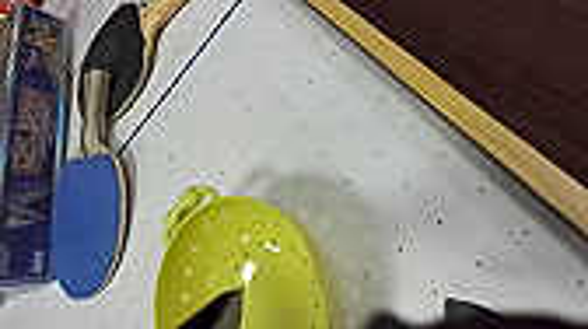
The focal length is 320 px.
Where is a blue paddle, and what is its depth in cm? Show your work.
Location: (89, 225)
Edges: (87, 71), (87, 295)
Apparent span = 295 - 71 = 224 px
Physical span ≈ 24.5 cm
Depth = focal length × physical span / apparent span = 320 × 24.5 / 224 = 35.0 cm
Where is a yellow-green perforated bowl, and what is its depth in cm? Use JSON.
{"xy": [239, 246], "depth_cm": 21.3}
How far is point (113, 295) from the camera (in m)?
0.306
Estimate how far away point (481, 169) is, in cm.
15.8
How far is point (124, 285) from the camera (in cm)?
30.0
